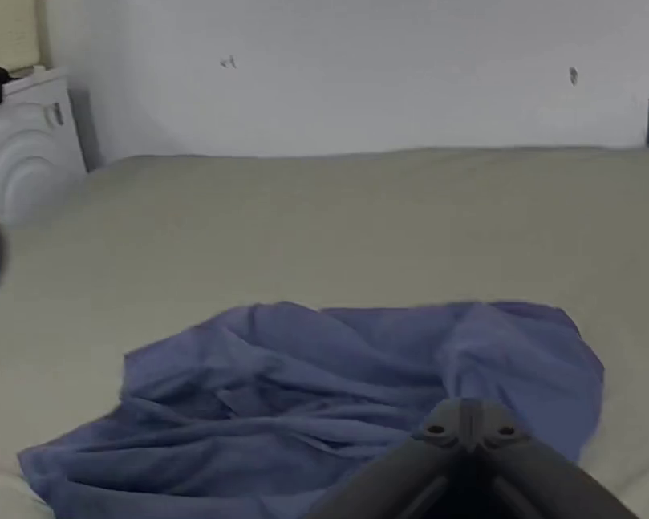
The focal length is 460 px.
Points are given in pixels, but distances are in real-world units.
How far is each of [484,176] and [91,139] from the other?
1.429m

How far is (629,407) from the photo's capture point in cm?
33.9

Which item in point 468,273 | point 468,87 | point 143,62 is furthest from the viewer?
point 143,62

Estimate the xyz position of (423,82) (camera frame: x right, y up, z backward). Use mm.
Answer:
(244, 466, -1120)

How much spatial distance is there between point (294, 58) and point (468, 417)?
1258 mm

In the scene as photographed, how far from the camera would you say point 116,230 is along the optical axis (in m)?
0.918

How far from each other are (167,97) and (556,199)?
121.7 centimetres

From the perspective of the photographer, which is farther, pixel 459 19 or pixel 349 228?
pixel 459 19

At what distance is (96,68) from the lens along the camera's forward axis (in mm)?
1440

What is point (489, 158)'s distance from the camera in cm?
98.8

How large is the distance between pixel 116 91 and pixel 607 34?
5.083ft

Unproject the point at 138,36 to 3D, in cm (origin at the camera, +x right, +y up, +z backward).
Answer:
(-65.4, 67.8, -133.1)

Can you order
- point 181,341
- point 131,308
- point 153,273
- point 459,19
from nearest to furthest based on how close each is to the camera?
1. point 181,341
2. point 131,308
3. point 153,273
4. point 459,19

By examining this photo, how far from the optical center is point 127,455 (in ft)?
1.274

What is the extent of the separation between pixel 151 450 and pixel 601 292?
52.6 centimetres

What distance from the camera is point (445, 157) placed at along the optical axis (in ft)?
3.374

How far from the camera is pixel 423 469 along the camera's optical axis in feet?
0.265

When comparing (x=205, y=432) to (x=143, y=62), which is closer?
(x=205, y=432)

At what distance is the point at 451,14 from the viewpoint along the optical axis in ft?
3.322

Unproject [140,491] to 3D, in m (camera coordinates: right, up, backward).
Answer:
(-0.176, -0.202, -0.366)

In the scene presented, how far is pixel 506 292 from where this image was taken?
53.1cm

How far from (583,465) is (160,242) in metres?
0.755

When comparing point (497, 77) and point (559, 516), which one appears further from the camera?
point (497, 77)
